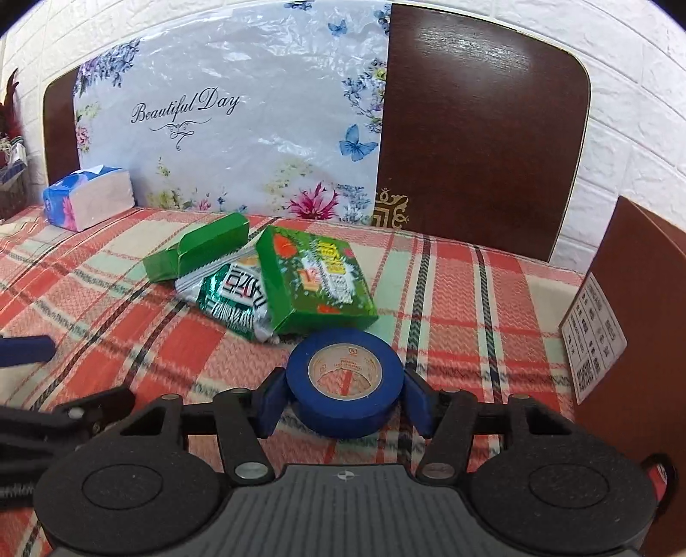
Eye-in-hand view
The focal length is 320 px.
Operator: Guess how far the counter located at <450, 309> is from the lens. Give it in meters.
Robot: 0.214 meters
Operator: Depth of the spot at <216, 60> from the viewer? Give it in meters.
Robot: 0.253 meters
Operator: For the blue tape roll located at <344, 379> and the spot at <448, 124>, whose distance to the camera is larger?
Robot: The spot at <448, 124>
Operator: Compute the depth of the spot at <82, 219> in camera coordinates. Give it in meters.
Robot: 0.281 meters
